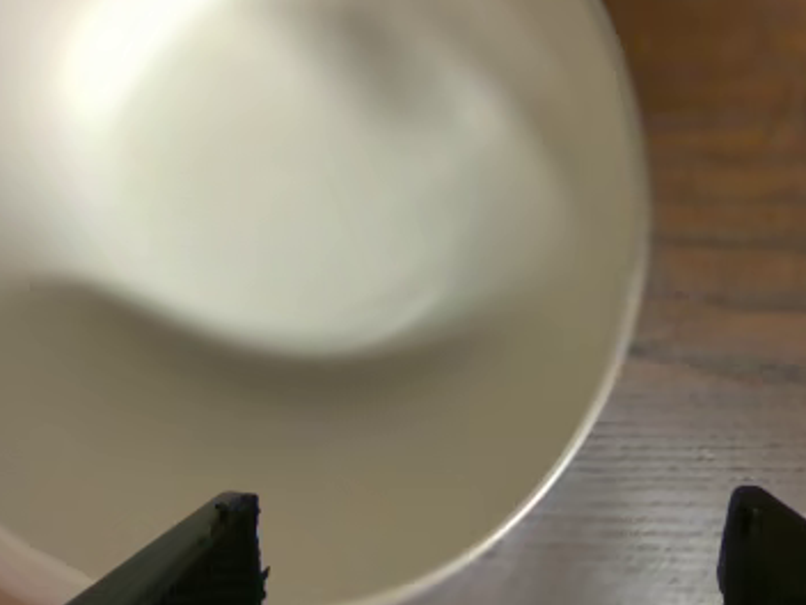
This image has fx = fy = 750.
the white bowl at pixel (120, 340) separation from fingertips = 15 cm
